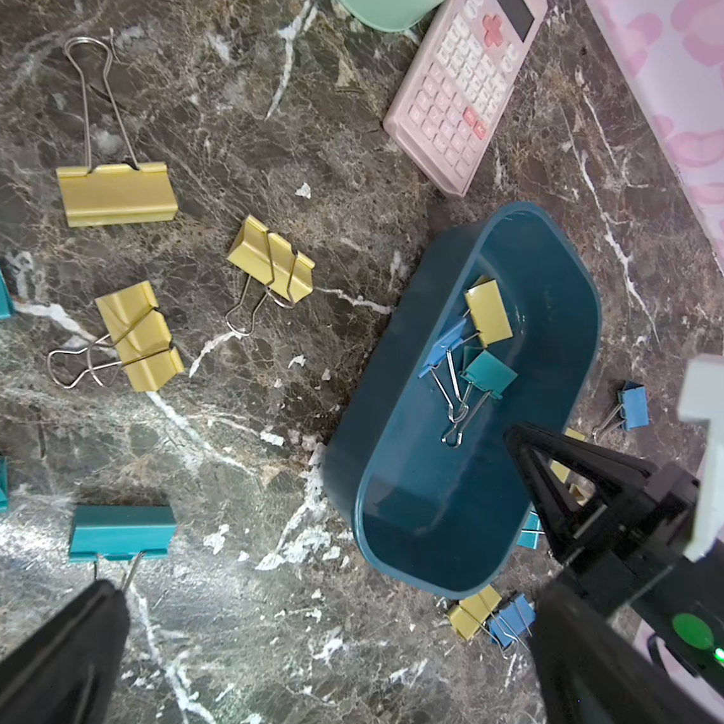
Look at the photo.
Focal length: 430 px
Input: Is the blue clip at (118,533) too wide for the jaws at an opening of 3 inches?
Output: No.
Input: To reach the yellow binder clip at (114,193) in this image, which way should the blue clip at (118,533) go vertically?
Output: up
